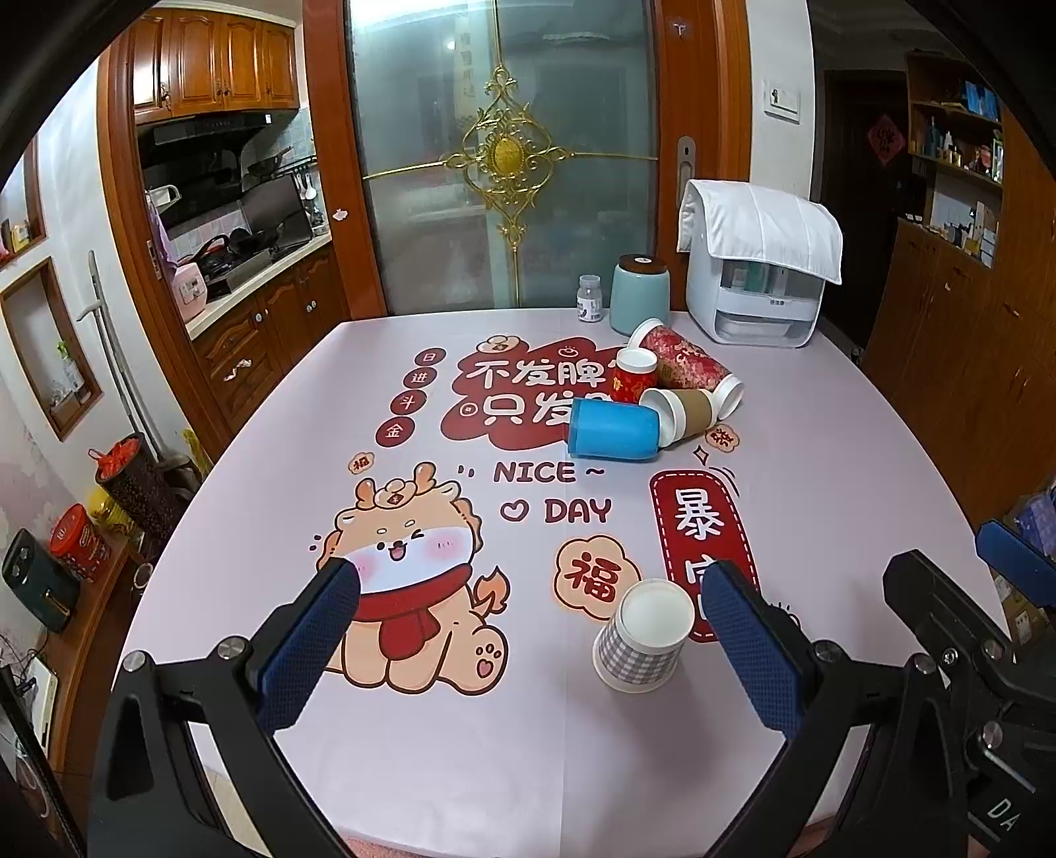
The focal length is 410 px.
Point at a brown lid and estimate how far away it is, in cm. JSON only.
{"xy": [635, 263], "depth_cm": 64.2}
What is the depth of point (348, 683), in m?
0.29
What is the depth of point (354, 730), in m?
0.26
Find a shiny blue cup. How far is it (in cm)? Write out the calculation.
Location: (602, 430)
Edge pixels: (570, 426), (658, 433)
Apparent size = √((658 - 570)² + (433 - 426)²) = 88 px
True size ≈ 10.1 cm
Distance = focal length · true size / apparent size = 410 · 10.1 / 88 = 47.1 cm
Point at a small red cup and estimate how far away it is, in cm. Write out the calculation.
Location: (635, 364)
Edge pixels: (613, 373), (657, 378)
Apparent size = √((657 - 613)² + (378 - 373)²) = 44 px
True size ≈ 5.8 cm
Distance = focal length · true size / apparent size = 410 · 5.8 / 44 = 54.0 cm
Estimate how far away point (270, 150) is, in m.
1.52
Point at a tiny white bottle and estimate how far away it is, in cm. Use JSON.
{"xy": [588, 299], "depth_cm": 73.1}
